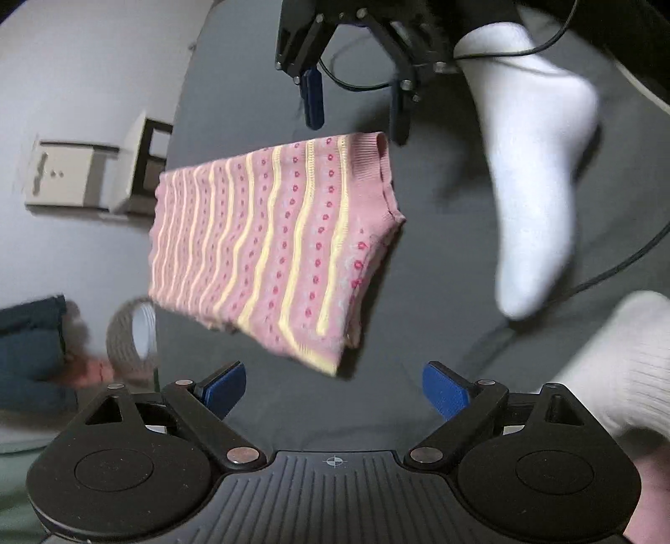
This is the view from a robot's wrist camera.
Prompt: Need depth of pixel (447, 498) from the camera.
Response: 0.048m

Prompt: Need depth of pixel (297, 242) from the camera.
Response: 0.344m

Prompt: Need depth of pixel (132, 262) from the camera.
Response: 1.436m

Prompt: Need depth of pixel (176, 204) from the camera.
Response: 0.546m

Prompt: Need depth of pixel (498, 269) from the camera.
Response: 0.244m

Prompt: Need depth of pixel (94, 286) from the camera.
Response: 1.256m

Prompt: Is distance camera to pixel (83, 352) smaller than 0.5m? Return a boolean.
Response: False

